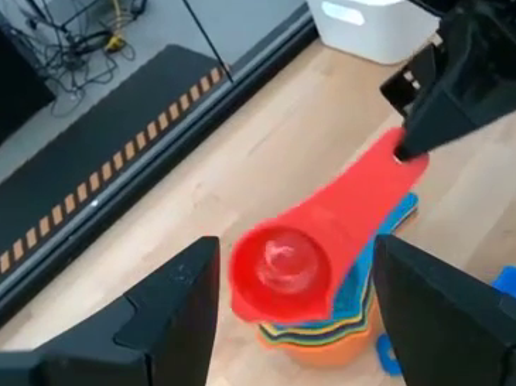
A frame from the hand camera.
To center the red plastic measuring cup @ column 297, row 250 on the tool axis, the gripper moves 1.0 centimetres to the right and 6.0 centimetres down.
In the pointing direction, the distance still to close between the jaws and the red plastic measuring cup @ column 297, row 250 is 11.6 centimetres.
